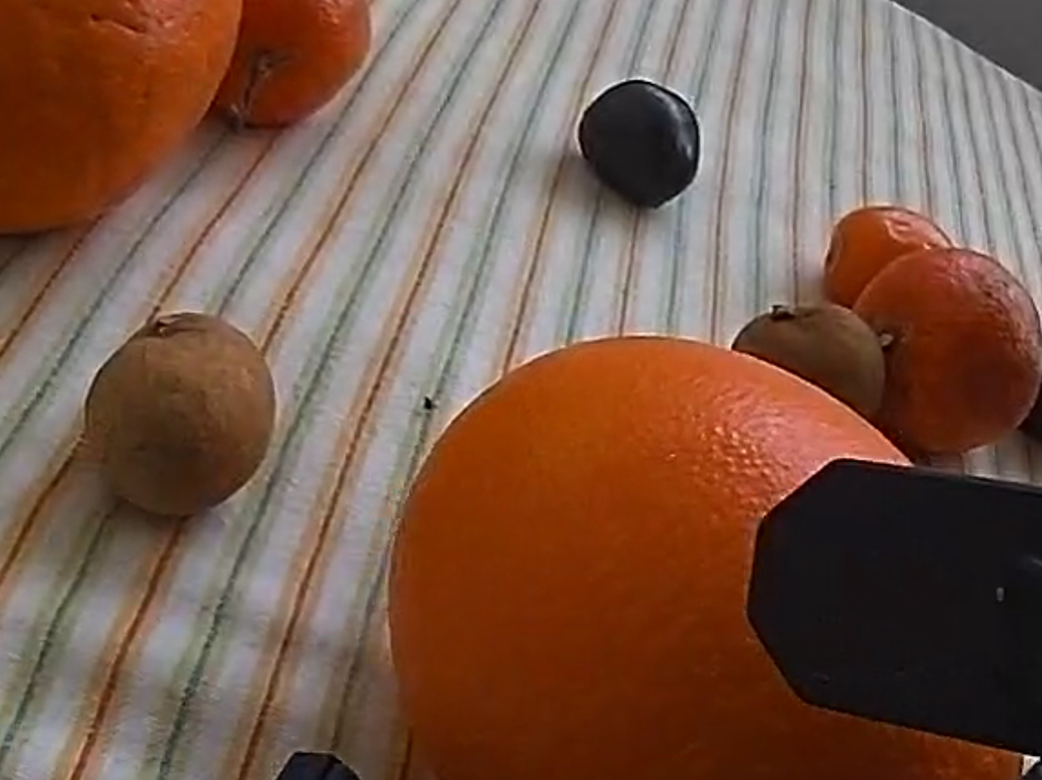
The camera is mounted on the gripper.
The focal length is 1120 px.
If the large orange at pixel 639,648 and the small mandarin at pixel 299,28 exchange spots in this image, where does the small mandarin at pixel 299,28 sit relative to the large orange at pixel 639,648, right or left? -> Right.
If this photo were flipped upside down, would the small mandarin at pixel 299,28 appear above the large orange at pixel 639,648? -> No.
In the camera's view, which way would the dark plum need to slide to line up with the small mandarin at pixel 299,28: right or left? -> Left.
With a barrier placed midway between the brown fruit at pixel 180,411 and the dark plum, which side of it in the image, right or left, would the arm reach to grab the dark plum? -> Right.
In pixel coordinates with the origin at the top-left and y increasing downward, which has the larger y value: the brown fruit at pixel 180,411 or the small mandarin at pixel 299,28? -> The brown fruit.
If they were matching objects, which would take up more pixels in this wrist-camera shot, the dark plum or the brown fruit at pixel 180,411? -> The brown fruit.
